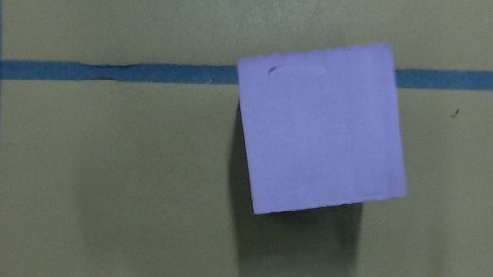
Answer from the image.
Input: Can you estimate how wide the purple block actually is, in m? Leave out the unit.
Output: 0.067
